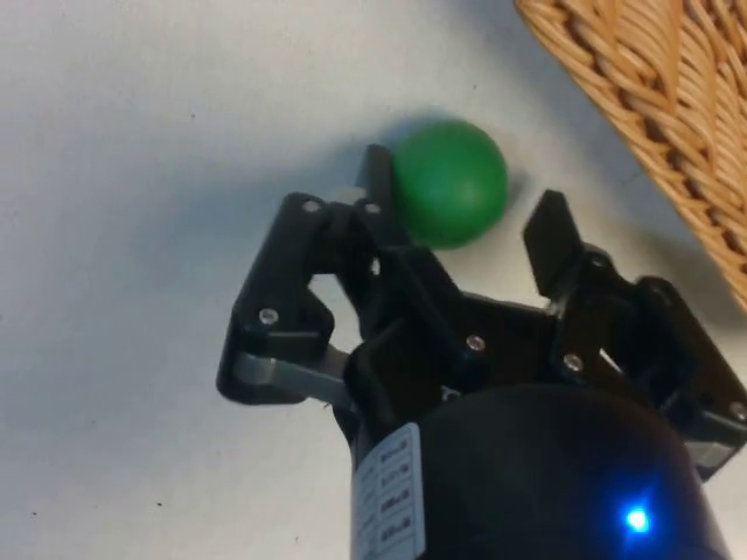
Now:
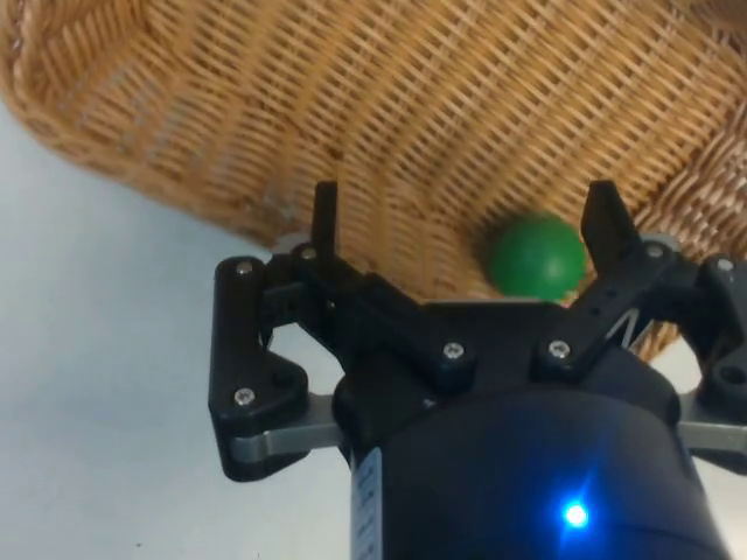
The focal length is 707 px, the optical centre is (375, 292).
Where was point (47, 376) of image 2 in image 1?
[150, 263]
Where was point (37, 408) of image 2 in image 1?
[115, 304]
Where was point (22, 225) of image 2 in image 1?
[222, 40]
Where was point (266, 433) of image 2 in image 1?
moved
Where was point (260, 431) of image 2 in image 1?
moved
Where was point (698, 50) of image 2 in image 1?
out of view
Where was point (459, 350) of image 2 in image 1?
moved
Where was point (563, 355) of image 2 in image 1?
moved
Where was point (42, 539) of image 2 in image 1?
[39, 470]
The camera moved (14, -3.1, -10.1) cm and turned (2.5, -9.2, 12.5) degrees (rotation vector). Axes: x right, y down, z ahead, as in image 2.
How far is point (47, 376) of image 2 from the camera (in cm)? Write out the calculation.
Match in image 1: (150, 263)
Lens distortion: small
Without the rotation = (150, 263) rotated by (-2.5, 9.2, -12.5) degrees = (271, 330)
Disparity in x = 271 - 47 = 224 px
Pixels from centre = 271 - 375 = -104 px
Depth = (focal length * move right - pixels from centre * move ahead) / disparity = (707 * 14 - (-104) * (-10.1)) / 224 = (9898 - 1050.4) / 224 = 8847.6 / 224 = 39.5 cm
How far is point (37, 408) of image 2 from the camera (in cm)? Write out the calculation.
Match in image 1: (115, 304)
Lens distortion: small
Without the rotation = (115, 304) rotated by (-2.5, 9.2, -12.5) degrees = (248, 375)
Disparity in x = 248 - 37 = 211 px
Pixels from centre = 248 - 375 = -127 px
Depth = (focal length * move right - pixels from centre * move ahead) / disparity = (707 * 14 - (-127) * (-10.1)) / 211 = (9898 - 1282.7) / 211 = 8615.3 / 211 = 40.8 cm
